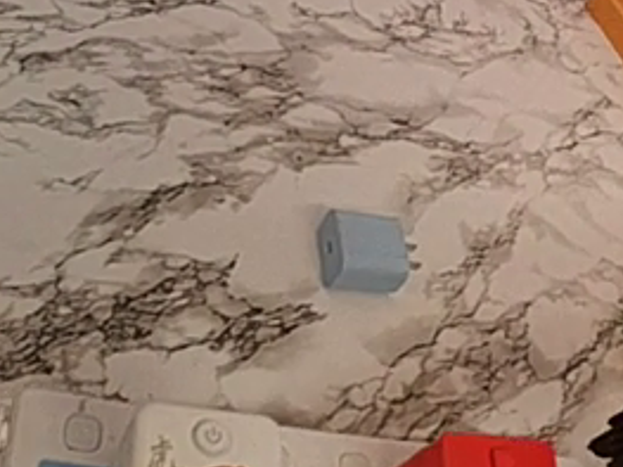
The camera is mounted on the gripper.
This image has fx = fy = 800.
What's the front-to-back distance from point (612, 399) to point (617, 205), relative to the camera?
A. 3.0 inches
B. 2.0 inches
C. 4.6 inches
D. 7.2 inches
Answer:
C.
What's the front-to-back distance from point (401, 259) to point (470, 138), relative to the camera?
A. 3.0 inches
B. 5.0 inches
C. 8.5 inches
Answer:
B.
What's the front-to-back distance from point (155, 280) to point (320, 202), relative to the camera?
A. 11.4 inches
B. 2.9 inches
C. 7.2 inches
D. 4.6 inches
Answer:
B.
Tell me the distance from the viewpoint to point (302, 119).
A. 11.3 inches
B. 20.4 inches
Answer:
B.
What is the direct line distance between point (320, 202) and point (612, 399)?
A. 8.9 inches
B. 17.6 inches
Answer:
A.
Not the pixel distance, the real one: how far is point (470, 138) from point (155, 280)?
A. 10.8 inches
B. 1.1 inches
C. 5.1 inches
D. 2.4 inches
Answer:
A.
